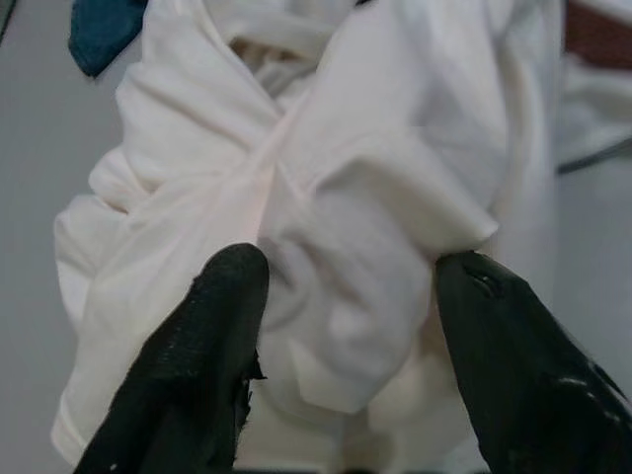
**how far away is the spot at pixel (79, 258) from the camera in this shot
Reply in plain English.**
The camera is separated from the spot at pixel (79, 258) by 20.6 cm.

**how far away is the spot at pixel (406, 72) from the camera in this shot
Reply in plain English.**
The camera is separated from the spot at pixel (406, 72) by 9.9 cm.

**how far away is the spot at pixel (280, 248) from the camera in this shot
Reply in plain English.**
The camera is separated from the spot at pixel (280, 248) by 9.8 cm.

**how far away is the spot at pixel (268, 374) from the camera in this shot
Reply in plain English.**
The camera is separated from the spot at pixel (268, 374) by 10.5 cm.

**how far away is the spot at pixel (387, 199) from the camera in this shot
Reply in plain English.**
The camera is separated from the spot at pixel (387, 199) by 9.3 cm.

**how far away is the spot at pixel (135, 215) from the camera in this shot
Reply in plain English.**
The camera is separated from the spot at pixel (135, 215) by 16.1 cm.

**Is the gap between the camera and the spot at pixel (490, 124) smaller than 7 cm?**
No

